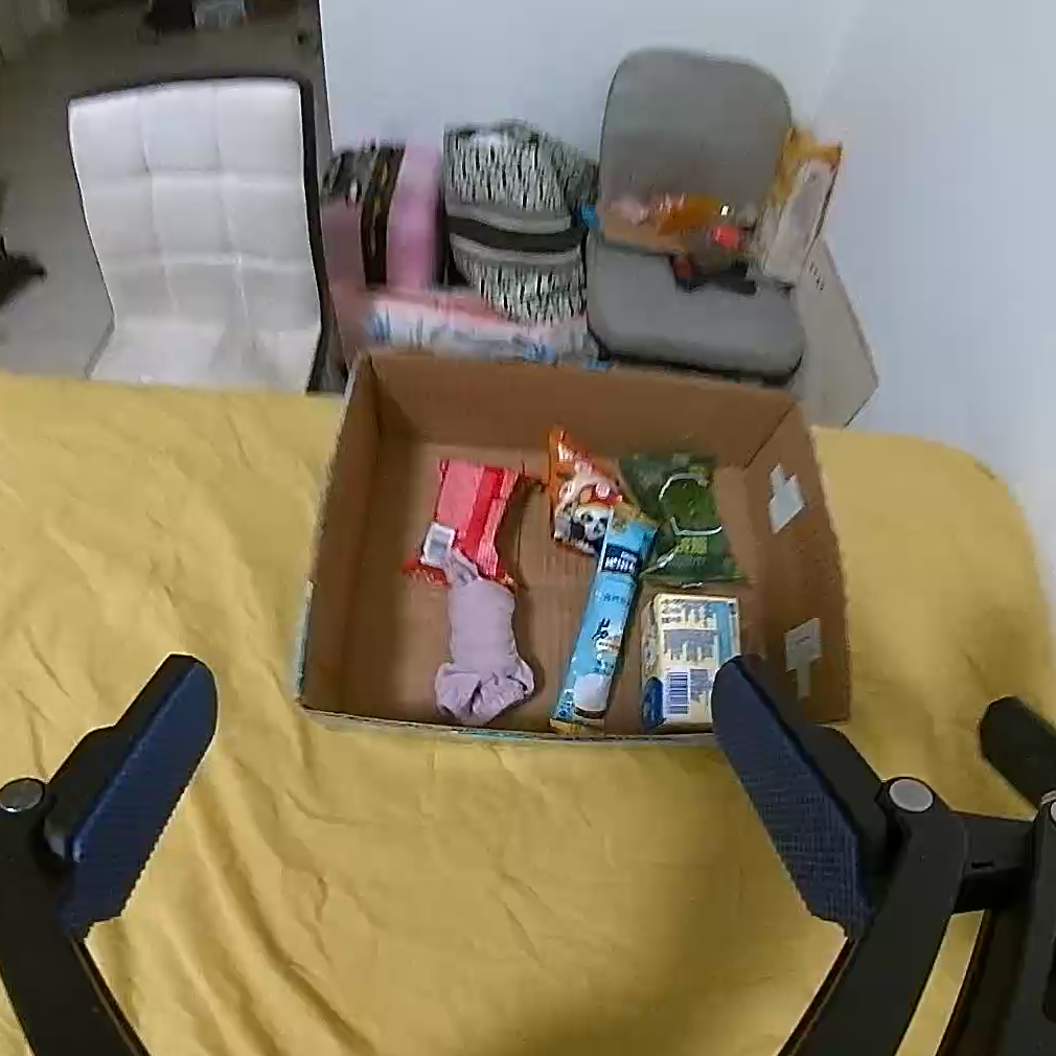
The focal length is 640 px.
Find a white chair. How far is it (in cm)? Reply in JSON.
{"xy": [196, 225], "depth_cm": 83.0}
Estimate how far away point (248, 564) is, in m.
0.457
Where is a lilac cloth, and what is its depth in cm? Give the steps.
Location: (483, 648)
Opposite edges: (480, 724), (493, 581)
Size in the image = √((493 − 480)² + (724 − 581)²) = 144 px
Actual size ≈ 9.3 cm
Distance = focal length × actual size / size in the image = 640 × 9.3 / 144 = 41.3 cm
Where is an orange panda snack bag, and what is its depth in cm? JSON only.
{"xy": [588, 491], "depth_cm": 44.5}
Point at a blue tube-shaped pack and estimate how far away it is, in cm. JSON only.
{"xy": [609, 617], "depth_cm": 41.4}
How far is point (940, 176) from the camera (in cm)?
60.9
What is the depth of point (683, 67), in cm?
93.3
